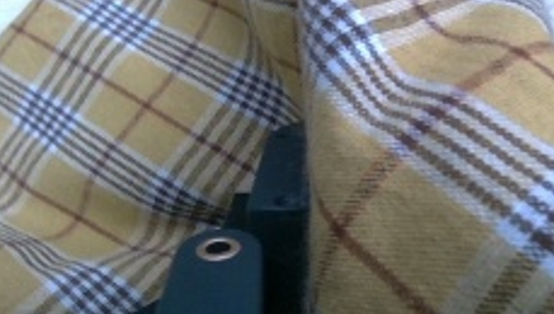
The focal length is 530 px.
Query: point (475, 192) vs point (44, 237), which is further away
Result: point (44, 237)
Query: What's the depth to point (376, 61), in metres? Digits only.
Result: 0.075
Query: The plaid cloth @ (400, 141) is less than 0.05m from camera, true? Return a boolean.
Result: False
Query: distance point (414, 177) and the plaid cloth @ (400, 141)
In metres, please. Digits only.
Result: 0.006
